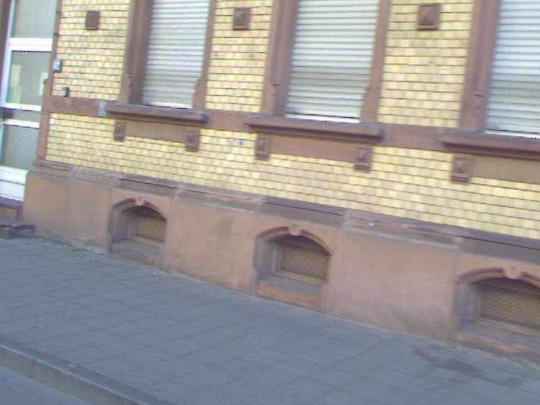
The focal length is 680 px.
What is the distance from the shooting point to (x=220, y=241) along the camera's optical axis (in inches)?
287

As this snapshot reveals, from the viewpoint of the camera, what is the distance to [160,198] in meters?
7.90

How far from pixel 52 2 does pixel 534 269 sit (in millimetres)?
7508

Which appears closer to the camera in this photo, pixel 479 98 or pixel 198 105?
pixel 479 98

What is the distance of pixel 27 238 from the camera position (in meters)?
9.27

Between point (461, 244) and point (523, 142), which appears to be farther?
point (461, 244)

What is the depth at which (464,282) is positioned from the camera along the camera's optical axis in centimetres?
556

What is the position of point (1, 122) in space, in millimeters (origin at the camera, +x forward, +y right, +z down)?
(10459, -3758, -1096)

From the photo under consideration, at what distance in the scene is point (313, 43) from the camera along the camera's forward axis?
6.96 m

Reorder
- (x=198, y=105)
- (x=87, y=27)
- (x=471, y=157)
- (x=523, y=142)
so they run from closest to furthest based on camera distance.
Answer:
(x=523, y=142) → (x=471, y=157) → (x=198, y=105) → (x=87, y=27)

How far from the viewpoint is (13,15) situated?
10452 millimetres

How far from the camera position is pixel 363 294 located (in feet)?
20.2

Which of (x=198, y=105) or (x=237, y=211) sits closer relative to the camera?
(x=237, y=211)

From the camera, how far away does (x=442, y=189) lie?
5813mm

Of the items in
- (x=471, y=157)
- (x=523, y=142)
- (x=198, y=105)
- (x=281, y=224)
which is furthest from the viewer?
(x=198, y=105)

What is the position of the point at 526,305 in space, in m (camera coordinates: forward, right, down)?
(5.42, 2.13, 0.83)

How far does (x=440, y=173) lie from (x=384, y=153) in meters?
0.60

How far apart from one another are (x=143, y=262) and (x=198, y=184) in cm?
110

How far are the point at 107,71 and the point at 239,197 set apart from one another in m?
2.64

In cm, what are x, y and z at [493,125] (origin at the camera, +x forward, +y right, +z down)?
(571, 195, -65)

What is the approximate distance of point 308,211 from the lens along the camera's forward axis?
6622 millimetres

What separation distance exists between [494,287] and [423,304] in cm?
62

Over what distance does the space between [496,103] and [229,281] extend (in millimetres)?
3223
